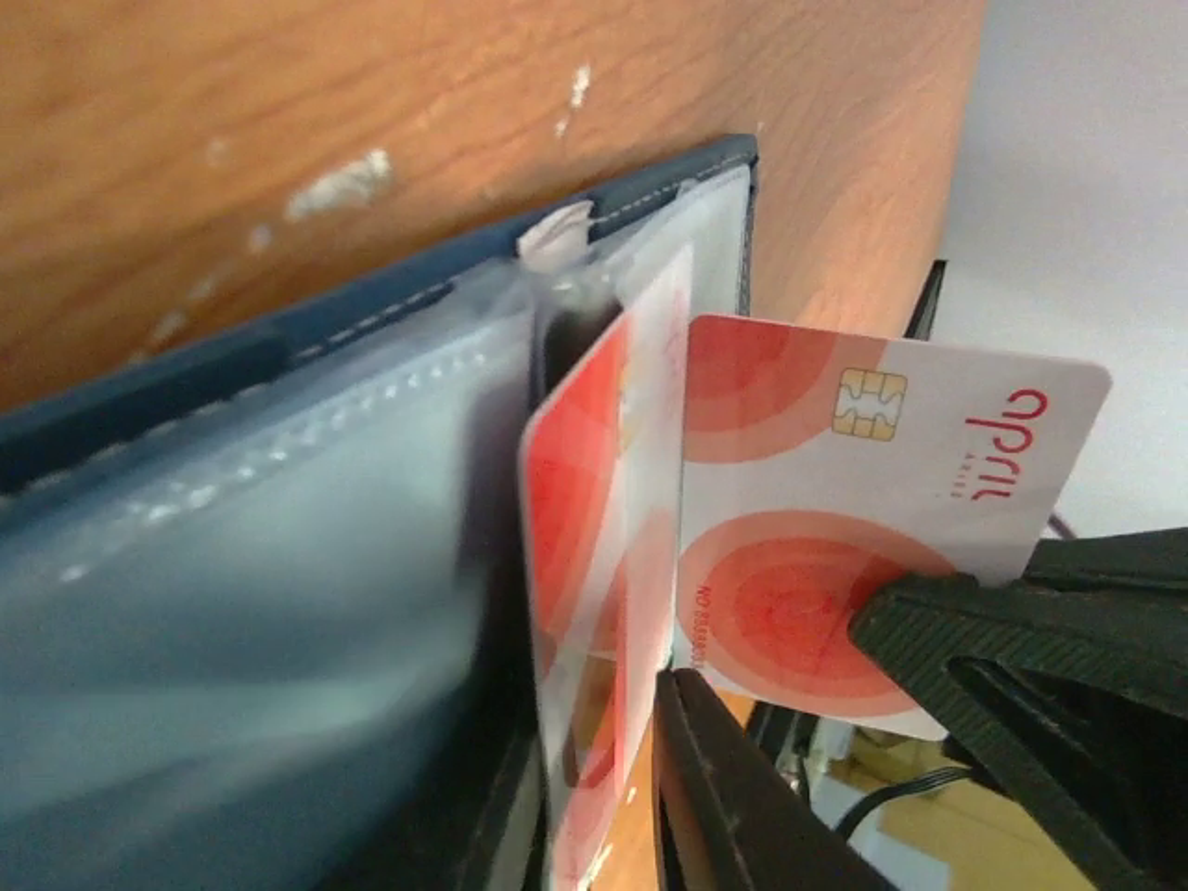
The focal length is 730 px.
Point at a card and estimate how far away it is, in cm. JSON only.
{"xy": [856, 463], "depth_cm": 10.7}
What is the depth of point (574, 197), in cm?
8.1
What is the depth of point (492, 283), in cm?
6.5
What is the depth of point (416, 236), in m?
0.062
